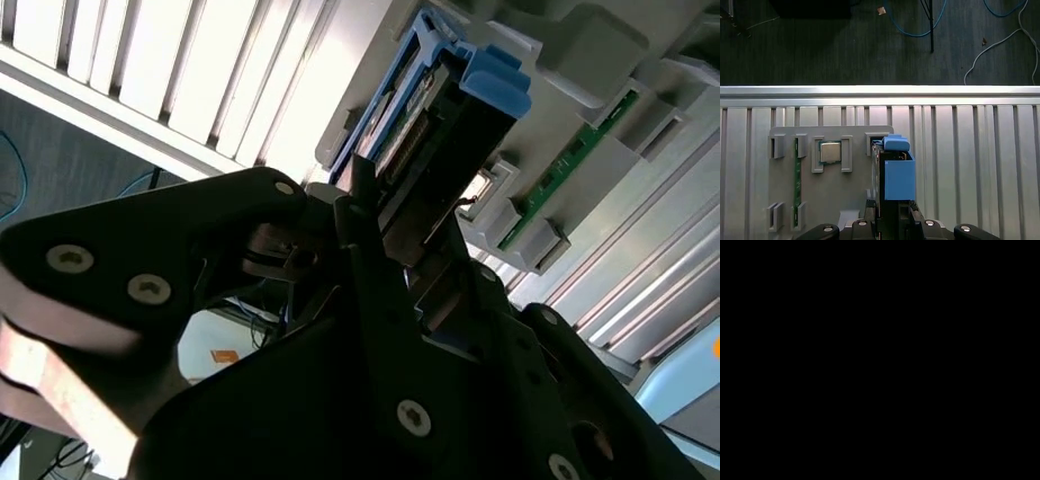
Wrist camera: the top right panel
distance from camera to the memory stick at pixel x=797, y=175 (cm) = 30.4
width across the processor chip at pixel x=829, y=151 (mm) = 32
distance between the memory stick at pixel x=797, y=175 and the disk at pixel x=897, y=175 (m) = 0.232
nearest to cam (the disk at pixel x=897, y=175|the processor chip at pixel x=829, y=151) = disk
